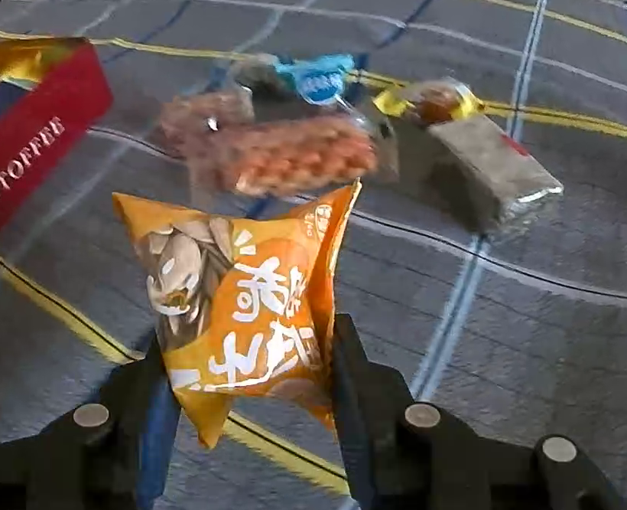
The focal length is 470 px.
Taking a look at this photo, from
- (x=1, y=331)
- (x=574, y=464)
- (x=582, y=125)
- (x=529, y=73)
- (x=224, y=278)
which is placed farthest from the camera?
(x=529, y=73)

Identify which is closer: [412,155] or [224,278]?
[224,278]

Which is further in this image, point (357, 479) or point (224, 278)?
point (224, 278)

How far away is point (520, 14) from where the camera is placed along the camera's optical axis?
36.4 centimetres

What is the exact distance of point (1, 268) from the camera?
0.685 feet

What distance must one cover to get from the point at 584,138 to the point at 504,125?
5.1 cm

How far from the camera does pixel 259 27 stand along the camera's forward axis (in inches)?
14.13

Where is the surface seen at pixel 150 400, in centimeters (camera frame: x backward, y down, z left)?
(-8.3, 2.8, 3.0)

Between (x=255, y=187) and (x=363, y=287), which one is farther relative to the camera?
(x=255, y=187)

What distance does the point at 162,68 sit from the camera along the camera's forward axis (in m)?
0.326

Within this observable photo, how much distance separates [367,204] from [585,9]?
373mm

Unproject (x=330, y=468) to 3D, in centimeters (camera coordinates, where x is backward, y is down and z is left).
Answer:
(-15.0, 7.3, -0.7)

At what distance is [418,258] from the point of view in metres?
0.203

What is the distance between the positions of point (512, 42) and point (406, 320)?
26.9 cm

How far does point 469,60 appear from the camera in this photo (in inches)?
12.08

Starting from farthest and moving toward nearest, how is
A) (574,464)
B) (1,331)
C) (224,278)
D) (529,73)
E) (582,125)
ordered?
(529,73)
(582,125)
(1,331)
(224,278)
(574,464)

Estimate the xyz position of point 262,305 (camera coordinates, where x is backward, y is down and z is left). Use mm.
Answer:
(-100, 11, 11)

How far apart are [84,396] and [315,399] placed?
0.361 ft

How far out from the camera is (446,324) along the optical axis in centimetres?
18.2

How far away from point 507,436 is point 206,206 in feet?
0.547

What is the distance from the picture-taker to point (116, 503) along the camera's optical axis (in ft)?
0.211

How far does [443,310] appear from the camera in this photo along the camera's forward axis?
0.186 metres

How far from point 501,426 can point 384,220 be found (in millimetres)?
107
